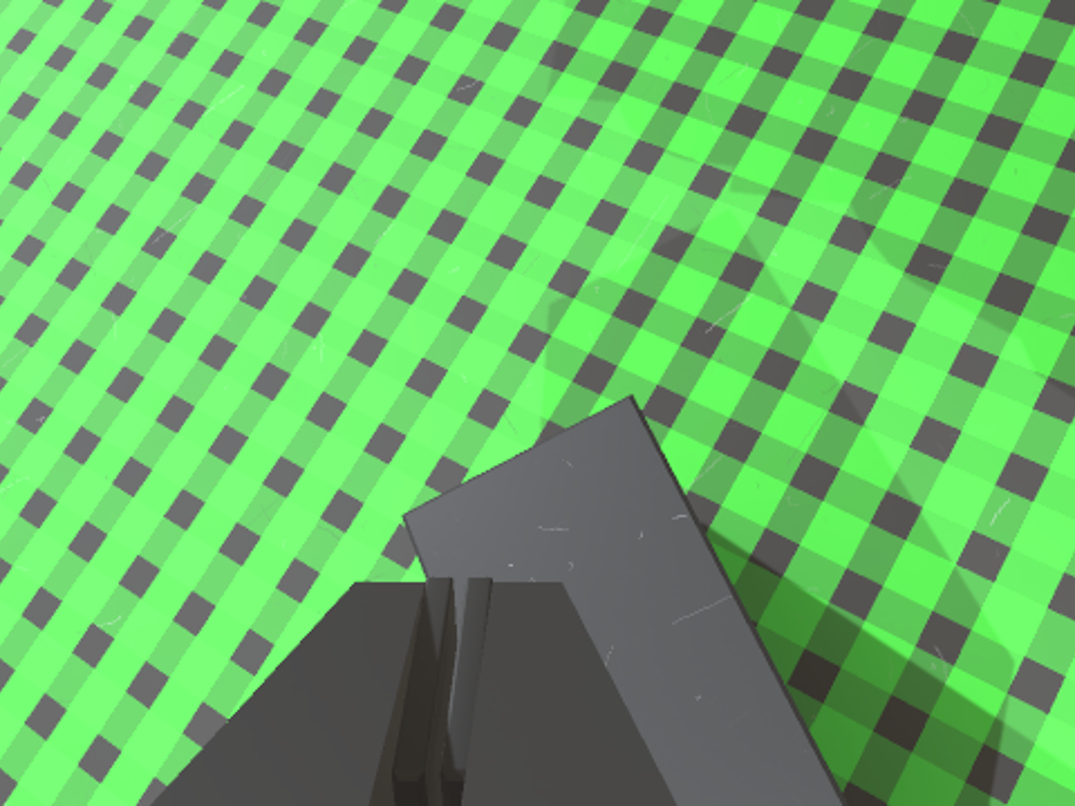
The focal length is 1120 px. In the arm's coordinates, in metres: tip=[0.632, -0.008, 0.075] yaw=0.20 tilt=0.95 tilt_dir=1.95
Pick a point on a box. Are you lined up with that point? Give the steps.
Box: at (637, 603)
Where the gripper would land, going straight down: (653, 736)
Gap right in the picture ≈ -0.002 m
Gap up in the picture ≈ 0.020 m
Picture right, in the arm's axes = (cos(yaw), sin(yaw)) = (cos(0.20), sin(0.20)) = (0.980, 0.199)
Picture up, in the arm's axes = (-sin(yaw), cos(yaw)) = (-0.199, 0.980)
Move = gap right × picture right + gap up × picture up = -0.002 × (0.980, 0.199) + 0.020 × (-0.199, 0.980) = (-0.006, 0.019) m
New position = tip + move = (0.632, -0.008) + (-0.006, 0.019) = (0.626, 0.011) m
Length of the move = √((-0.006)² + 0.019²) = 0.01992 m
Lined up (within 0.02 m)? 0.01992 < 0.02, so yes
